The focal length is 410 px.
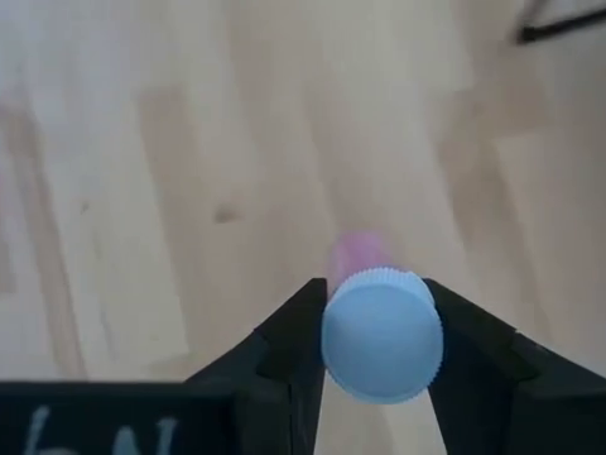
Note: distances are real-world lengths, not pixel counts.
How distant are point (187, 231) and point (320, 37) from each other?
196 millimetres

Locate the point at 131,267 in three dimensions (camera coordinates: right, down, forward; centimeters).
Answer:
(-14.3, 3.3, 35.3)

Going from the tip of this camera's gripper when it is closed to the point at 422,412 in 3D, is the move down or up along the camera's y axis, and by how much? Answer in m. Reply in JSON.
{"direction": "down", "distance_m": 0.126}

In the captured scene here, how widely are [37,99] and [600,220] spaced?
48.2 cm

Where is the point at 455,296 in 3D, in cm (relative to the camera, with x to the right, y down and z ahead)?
(3.4, 1.6, 9.1)

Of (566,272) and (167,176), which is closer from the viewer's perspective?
(566,272)

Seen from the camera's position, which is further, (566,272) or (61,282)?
(61,282)

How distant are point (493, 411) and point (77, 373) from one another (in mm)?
378

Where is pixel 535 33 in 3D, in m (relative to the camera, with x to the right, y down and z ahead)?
(0.187, -0.155, 0.313)

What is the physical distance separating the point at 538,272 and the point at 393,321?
279mm

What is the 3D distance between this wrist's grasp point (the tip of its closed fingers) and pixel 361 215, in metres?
0.22

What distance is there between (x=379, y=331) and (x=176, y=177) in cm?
30.2

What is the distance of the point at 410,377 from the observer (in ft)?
0.27

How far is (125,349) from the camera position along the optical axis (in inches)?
13.80

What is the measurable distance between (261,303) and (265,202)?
8.2 centimetres

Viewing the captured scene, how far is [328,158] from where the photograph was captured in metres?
0.33

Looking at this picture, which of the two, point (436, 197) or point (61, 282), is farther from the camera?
point (61, 282)

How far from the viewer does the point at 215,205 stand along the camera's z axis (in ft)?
1.13

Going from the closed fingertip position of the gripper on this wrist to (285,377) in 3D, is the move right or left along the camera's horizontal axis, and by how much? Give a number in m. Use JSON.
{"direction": "left", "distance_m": 0.020}

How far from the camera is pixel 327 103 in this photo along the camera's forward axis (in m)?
0.34

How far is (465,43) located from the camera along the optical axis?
0.32m

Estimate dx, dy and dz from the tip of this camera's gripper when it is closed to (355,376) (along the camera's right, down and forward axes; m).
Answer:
(-0.007, 0.013, -0.023)

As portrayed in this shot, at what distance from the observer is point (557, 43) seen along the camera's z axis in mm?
312

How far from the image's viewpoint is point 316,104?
1.109 feet

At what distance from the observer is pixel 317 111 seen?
33.8 centimetres
